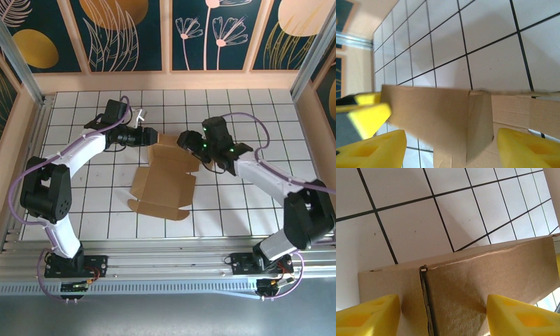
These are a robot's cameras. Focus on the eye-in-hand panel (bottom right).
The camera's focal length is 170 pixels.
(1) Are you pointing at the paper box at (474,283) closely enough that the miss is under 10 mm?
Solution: No
